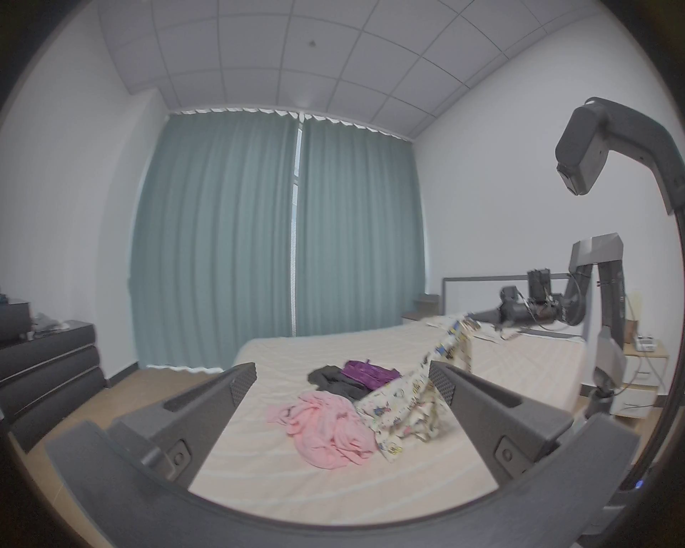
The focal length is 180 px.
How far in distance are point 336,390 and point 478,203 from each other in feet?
6.39

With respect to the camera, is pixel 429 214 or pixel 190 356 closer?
pixel 190 356

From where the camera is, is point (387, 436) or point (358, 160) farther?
point (358, 160)

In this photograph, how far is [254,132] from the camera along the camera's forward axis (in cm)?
160.1

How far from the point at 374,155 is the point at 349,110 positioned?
0.65 m

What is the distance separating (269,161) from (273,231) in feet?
2.52

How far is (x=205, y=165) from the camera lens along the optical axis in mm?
1437

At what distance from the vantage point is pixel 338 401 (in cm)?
50.4

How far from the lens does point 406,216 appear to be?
2168 millimetres

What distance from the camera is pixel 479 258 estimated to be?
1.50 meters

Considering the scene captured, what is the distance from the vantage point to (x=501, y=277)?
1271 millimetres

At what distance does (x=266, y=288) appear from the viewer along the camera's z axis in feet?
5.28

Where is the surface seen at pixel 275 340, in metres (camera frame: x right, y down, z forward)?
(-0.505, 0.514, 1.335)

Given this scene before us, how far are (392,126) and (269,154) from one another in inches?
65.99

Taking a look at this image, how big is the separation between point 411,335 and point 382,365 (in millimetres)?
605

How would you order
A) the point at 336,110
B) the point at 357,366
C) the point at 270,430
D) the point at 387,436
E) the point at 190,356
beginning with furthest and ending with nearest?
the point at 336,110
the point at 190,356
the point at 357,366
the point at 270,430
the point at 387,436

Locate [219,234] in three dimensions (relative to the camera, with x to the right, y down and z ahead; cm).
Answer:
(-111.2, -36.8, 149.1)

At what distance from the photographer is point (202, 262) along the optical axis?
1.44 metres

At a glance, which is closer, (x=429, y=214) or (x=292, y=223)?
(x=292, y=223)

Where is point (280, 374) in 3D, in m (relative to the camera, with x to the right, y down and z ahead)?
(-0.296, 0.491, 0.813)

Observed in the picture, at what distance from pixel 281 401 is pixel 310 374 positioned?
19.3 centimetres

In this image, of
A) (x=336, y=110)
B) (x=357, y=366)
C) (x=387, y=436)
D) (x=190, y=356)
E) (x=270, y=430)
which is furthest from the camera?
(x=336, y=110)

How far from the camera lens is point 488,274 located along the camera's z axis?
141.3 centimetres
